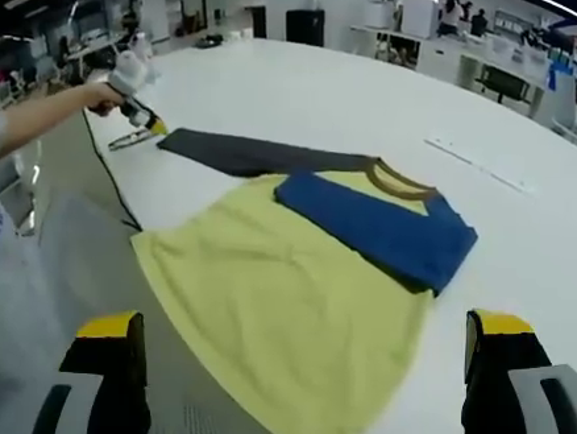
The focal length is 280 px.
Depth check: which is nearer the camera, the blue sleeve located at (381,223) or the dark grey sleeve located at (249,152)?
The blue sleeve
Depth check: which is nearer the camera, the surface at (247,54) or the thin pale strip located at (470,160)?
The thin pale strip located at (470,160)
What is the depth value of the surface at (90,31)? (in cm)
344.3cm
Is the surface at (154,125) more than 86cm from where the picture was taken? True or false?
False
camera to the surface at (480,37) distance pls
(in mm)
3534mm
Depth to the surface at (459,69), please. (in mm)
1782mm
